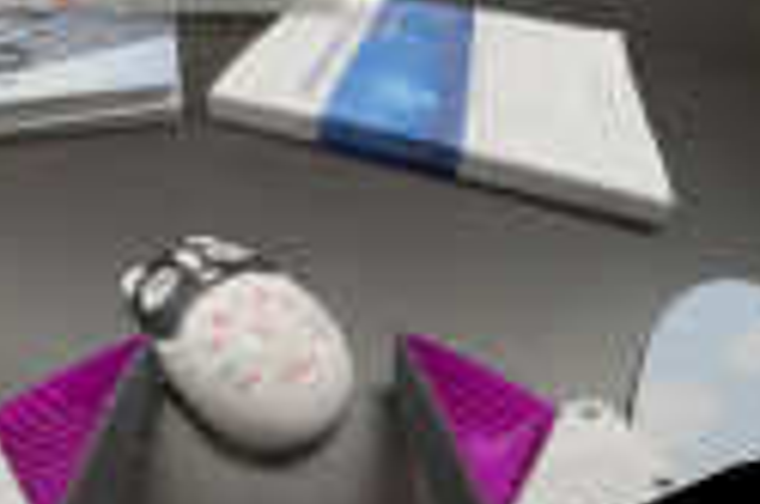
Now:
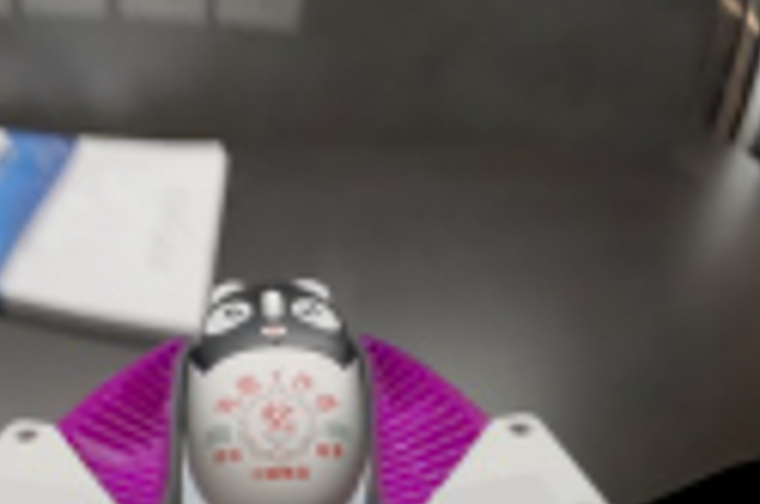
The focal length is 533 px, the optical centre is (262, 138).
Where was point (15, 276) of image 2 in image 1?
[470, 132]
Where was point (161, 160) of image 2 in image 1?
[562, 36]
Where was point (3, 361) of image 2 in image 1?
[472, 232]
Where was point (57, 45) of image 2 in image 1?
out of view
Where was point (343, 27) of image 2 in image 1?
out of view
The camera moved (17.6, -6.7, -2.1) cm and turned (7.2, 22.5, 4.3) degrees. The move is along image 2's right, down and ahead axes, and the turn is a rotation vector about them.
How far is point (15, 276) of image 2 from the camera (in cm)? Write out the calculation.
Same point in image 1: (470, 132)
Lens distortion: too large to triangulate
Estimated depth ≈ 34.0 cm
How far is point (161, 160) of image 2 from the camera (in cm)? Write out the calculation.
Same point in image 1: (562, 36)
Lens distortion: too large to triangulate
Estimated depth ≈ 50.2 cm
